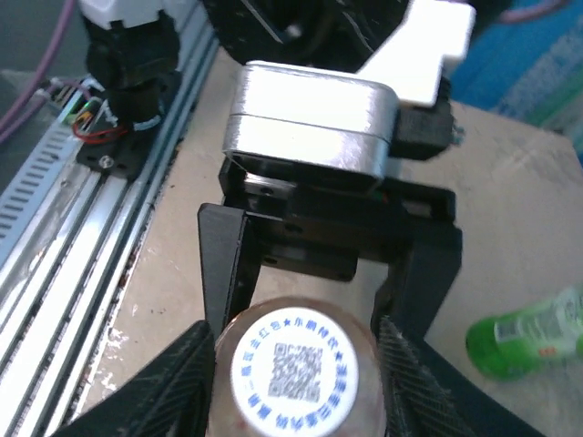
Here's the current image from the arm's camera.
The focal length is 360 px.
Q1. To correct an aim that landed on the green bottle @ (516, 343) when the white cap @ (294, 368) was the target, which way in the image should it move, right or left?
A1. left

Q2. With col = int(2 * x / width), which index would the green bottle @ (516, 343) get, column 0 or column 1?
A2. column 1

